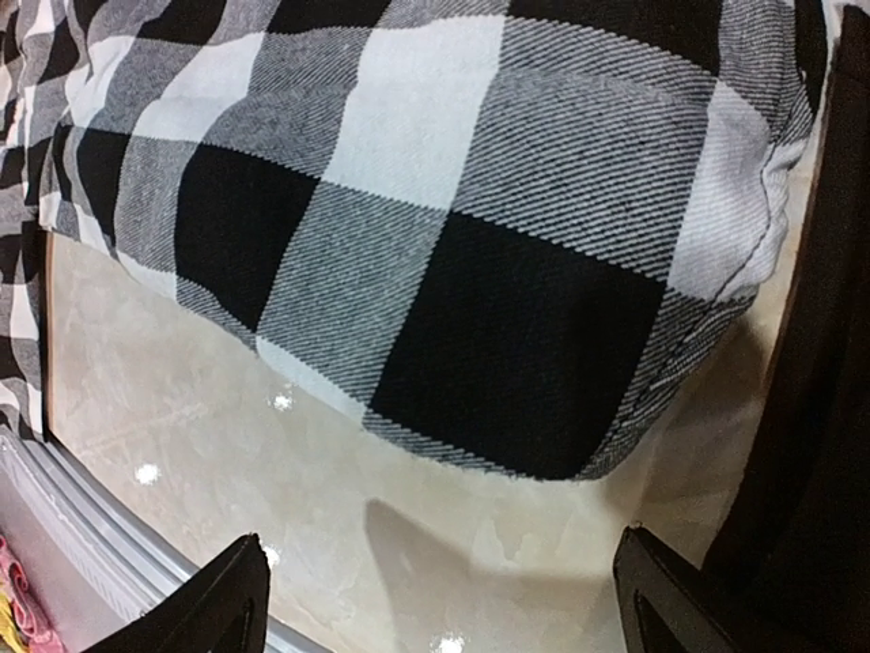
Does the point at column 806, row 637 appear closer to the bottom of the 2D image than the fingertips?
yes
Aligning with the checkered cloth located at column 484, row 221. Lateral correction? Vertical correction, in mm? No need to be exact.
right: 7, up: 70
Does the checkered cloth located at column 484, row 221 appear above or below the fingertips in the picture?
above
